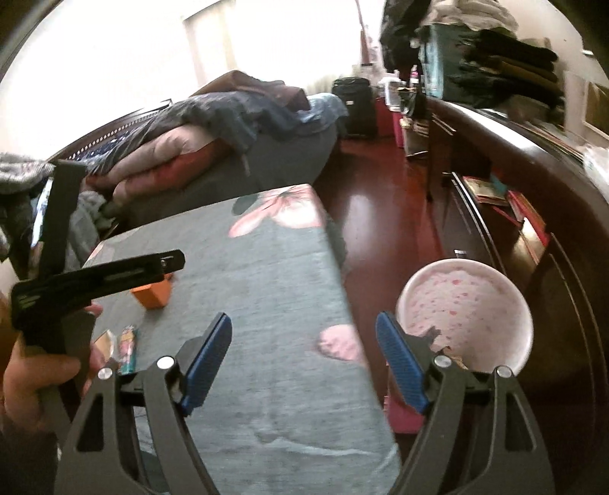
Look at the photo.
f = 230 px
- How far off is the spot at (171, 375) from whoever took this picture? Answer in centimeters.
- I'd say 6.2 cm.
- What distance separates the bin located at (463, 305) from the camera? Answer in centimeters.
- 36.3 cm or so.
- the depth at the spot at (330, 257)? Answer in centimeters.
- 26.9 cm or so.
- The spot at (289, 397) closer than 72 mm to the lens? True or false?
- false
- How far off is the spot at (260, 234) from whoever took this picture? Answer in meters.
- Around 0.325 m.
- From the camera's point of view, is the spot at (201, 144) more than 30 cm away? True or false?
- true
